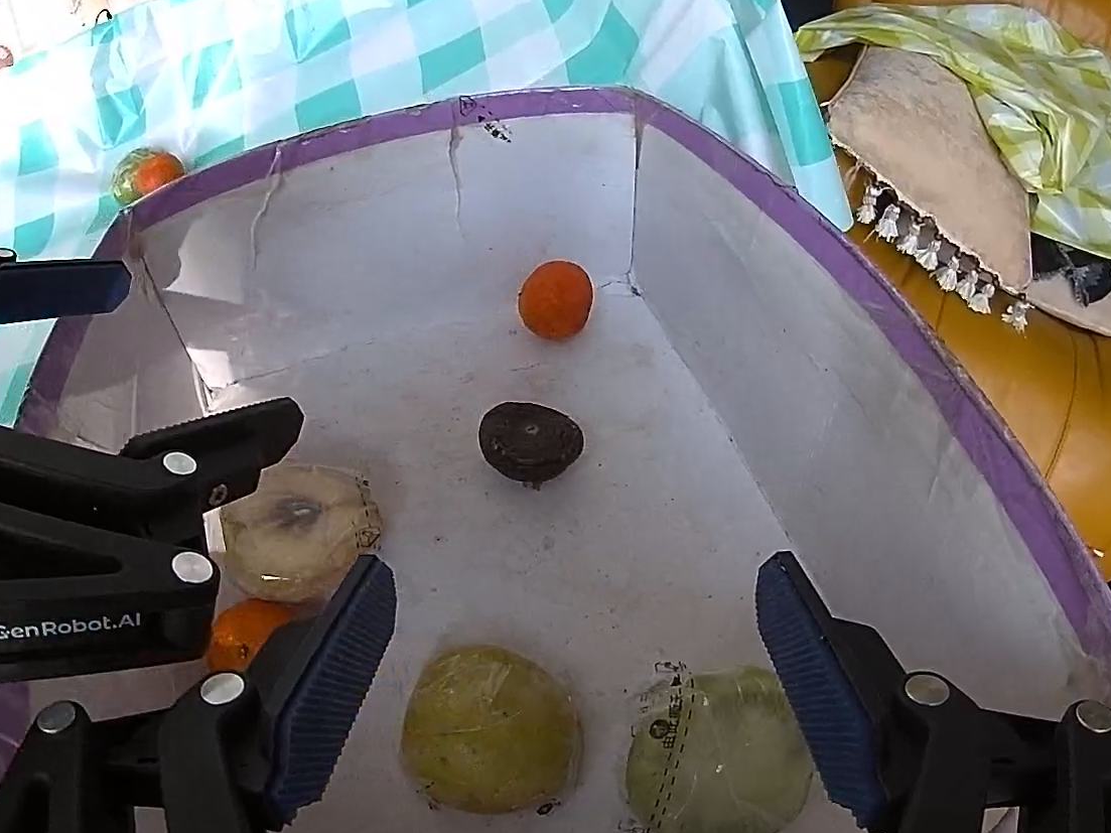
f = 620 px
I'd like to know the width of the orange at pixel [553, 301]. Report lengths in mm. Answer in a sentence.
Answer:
To fit around the orange at pixel [553, 301], the fingers should spread 35 millimeters.
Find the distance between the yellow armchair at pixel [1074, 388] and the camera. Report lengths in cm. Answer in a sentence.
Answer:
The camera is separated from the yellow armchair at pixel [1074, 388] by 60.4 centimeters.
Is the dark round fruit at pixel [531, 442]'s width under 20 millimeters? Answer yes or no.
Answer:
no
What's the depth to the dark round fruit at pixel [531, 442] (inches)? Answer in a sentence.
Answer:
The estimated depth of the dark round fruit at pixel [531, 442] from the camera is 9.5 inches.
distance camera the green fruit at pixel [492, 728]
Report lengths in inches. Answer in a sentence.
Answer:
Relative to the camera, the green fruit at pixel [492, 728] sits at a depth of 6.6 inches.
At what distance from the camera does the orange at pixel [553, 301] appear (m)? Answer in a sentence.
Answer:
Looking through the camera, the orange at pixel [553, 301] is about 0.284 meters away.
